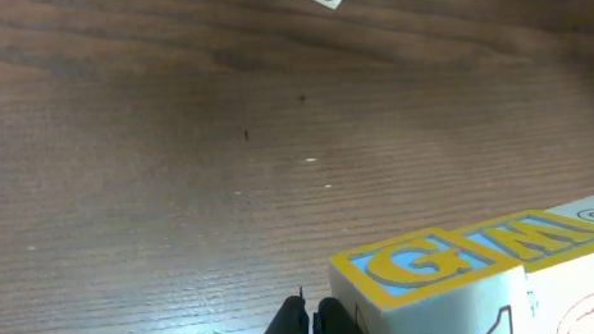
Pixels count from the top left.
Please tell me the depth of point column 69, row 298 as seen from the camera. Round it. 20 cm.
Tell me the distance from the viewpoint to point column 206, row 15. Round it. 23 cm.
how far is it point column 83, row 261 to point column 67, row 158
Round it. 5 cm.
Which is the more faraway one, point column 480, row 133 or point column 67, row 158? Point column 480, row 133.
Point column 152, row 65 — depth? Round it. 22 cm.
